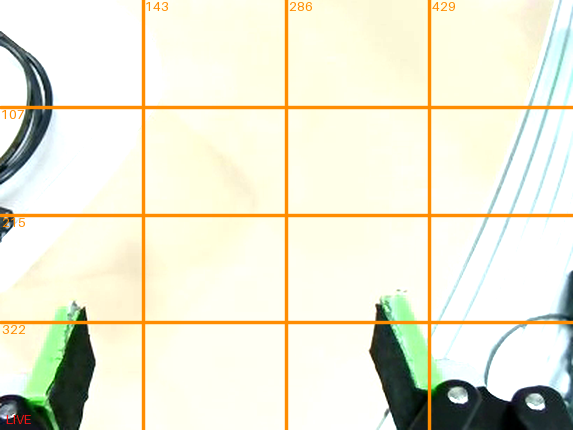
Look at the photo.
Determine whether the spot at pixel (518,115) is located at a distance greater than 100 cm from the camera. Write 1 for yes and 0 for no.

0

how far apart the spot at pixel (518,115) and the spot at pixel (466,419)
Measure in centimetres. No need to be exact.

46 cm.

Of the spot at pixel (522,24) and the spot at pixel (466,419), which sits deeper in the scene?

The spot at pixel (522,24).

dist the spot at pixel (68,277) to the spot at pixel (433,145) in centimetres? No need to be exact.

33 cm.

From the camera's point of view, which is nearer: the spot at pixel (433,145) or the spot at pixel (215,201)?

The spot at pixel (215,201).

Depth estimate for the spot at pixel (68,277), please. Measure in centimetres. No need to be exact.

35 cm.

